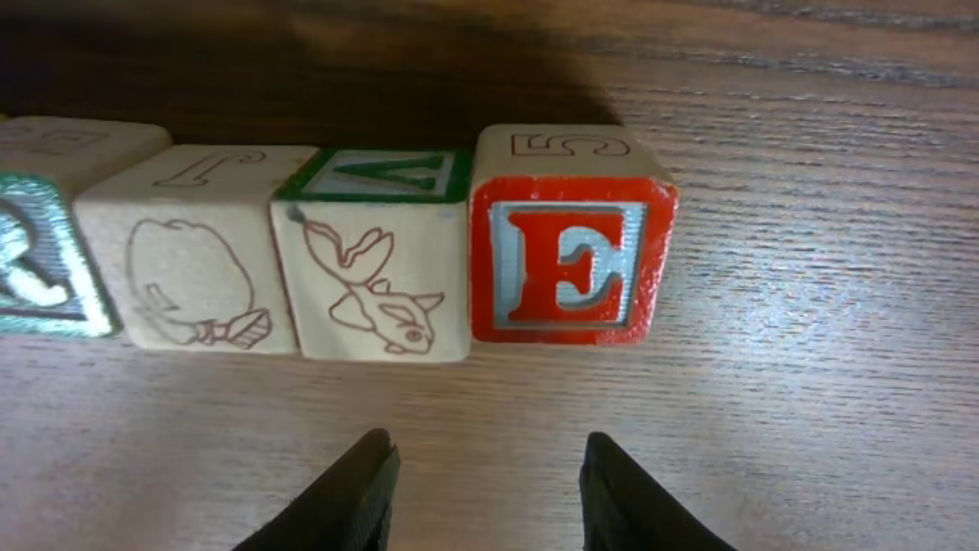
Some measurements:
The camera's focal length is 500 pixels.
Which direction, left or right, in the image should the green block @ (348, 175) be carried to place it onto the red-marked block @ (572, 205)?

right

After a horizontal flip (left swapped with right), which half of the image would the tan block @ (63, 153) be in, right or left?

right

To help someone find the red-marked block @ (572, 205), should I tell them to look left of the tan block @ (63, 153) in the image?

no

